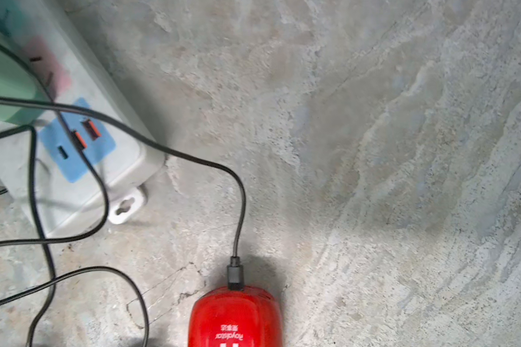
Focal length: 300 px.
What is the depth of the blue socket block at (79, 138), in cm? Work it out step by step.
Physical size: about 3.3 cm
Opposite edges: (53, 159), (100, 122)
Size in pixels = sqrt((100 - 53)^2 + (159 - 122)^2) = 60 px
Distance = focal length * physical size / size in pixels = 300 * 3.3 / 60 = 16.5 cm
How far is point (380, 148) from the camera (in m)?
0.200
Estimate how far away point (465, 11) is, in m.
0.199
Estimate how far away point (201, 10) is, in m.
0.201
